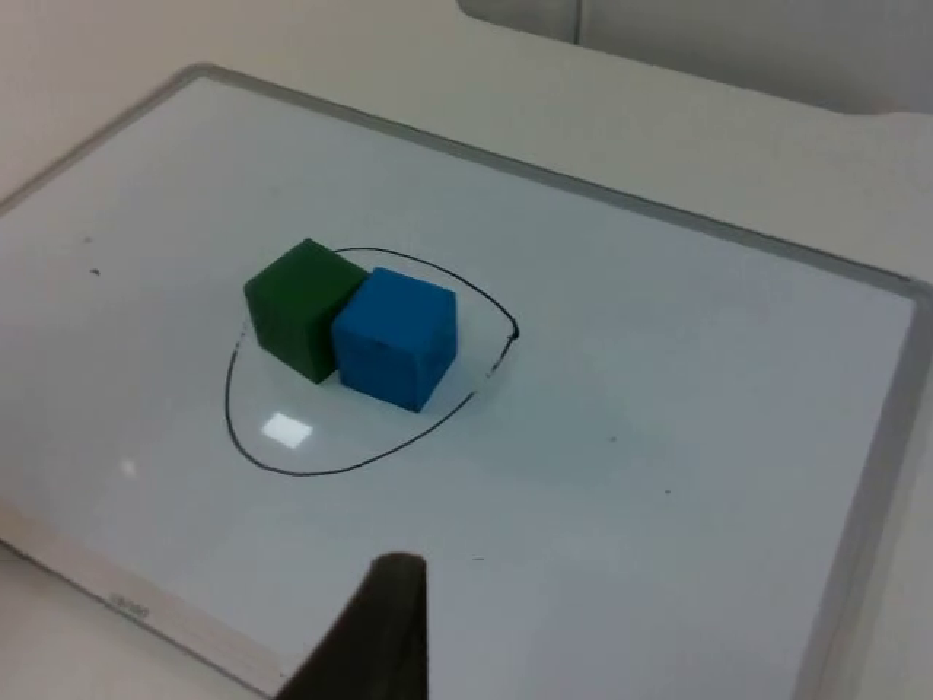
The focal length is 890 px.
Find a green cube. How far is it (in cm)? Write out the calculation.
Pixel: (302, 306)
Endpoints: (273, 355), (334, 252)
Size in the image = √((334 − 273)² + (355 − 252)²) = 120 px
Actual size ≈ 6.7 cm
Distance from the camera = focal length × actual size ÷ size in the image = 890 × 6.7 ÷ 120 = 49.7 cm
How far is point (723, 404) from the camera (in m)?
0.492
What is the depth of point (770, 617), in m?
0.409
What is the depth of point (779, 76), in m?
0.726
